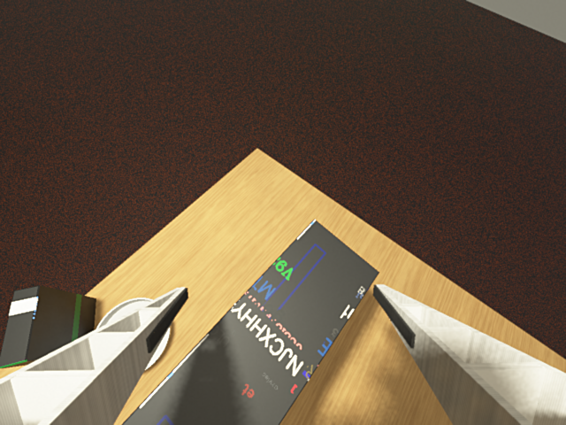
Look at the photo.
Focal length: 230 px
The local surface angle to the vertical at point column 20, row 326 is 90°.
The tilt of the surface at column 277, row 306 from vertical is 90°.
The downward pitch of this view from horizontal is 62°.
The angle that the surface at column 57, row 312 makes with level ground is 90°.
